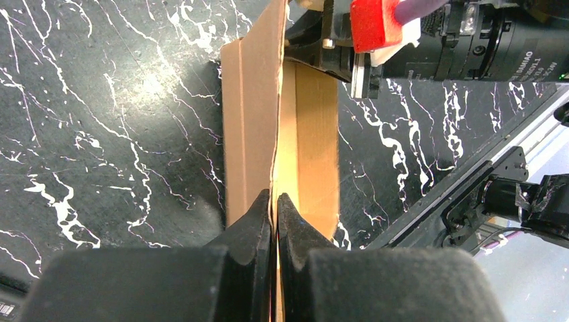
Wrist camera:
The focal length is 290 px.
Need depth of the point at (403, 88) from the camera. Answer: 37.6 cm
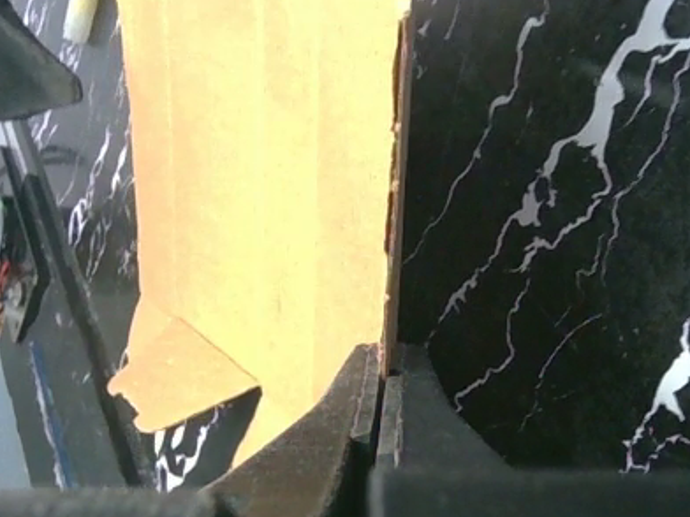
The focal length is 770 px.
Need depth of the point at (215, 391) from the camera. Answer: 29.9 cm
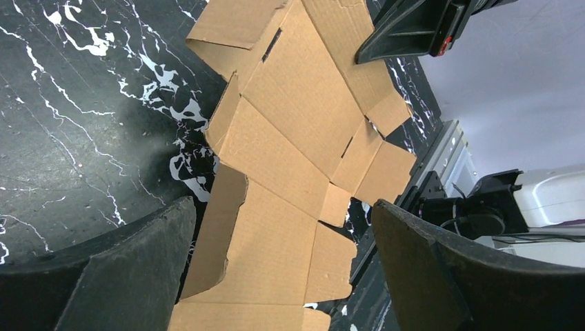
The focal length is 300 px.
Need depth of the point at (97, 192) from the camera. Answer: 21.0 cm
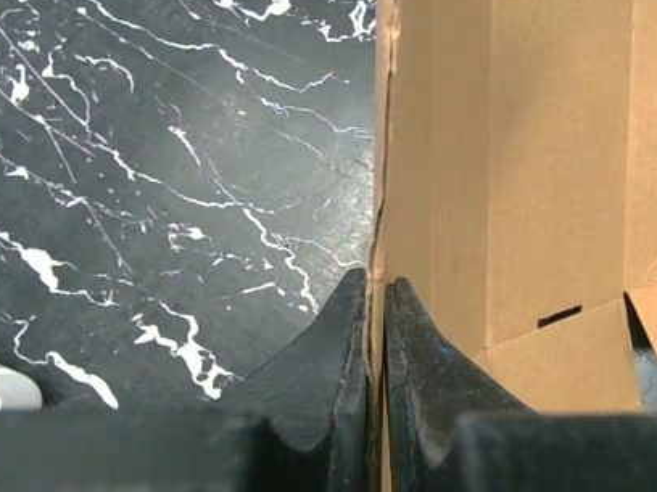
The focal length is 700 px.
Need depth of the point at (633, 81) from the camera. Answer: 29.1 cm
